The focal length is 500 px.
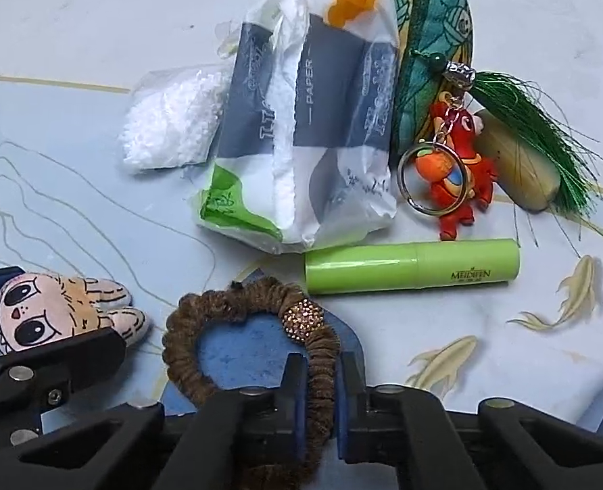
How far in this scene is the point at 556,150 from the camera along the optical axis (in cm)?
19.6

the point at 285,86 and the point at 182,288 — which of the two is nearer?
the point at 285,86

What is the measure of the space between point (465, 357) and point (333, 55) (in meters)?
0.12

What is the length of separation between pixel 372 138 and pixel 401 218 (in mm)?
38

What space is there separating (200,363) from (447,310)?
3.67 inches

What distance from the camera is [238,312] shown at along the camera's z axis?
7.11 inches

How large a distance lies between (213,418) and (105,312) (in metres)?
0.10

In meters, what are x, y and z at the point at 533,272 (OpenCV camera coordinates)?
(0.094, 0.011, 0.190)

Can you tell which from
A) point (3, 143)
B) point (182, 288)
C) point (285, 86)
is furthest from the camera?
point (3, 143)

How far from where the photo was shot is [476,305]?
0.18 metres

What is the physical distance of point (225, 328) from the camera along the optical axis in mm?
183

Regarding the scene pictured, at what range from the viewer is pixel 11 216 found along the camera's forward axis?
219 mm

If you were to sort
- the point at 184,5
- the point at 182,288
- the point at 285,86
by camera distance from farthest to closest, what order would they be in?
the point at 184,5, the point at 182,288, the point at 285,86

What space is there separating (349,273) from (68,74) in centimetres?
21.7

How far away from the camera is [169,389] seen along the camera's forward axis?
172mm

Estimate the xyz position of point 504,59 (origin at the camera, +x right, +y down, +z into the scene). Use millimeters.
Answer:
(115, -106, 260)

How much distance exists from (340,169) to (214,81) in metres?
0.08

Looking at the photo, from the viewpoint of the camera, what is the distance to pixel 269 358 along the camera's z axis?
17.6 centimetres

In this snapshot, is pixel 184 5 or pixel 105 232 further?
pixel 184 5

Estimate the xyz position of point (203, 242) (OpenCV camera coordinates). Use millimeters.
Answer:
(-40, -1, 205)

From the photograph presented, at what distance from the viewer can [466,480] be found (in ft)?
0.21

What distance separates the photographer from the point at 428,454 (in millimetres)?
71

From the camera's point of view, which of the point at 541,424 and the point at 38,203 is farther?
the point at 38,203
